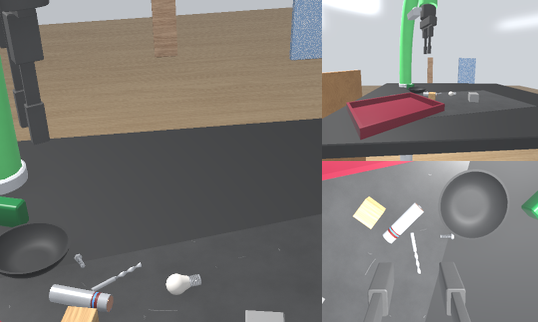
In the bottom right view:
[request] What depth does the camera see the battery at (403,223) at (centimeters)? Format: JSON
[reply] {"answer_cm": 32.3}
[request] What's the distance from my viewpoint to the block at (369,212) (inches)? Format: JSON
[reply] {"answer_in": 12.0}
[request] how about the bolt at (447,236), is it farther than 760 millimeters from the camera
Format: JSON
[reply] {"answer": false}
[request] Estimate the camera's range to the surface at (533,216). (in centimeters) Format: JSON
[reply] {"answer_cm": 33.8}
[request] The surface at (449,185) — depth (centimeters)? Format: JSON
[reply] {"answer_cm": 31.3}
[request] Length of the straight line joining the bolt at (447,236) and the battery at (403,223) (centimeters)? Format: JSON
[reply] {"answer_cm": 6.9}
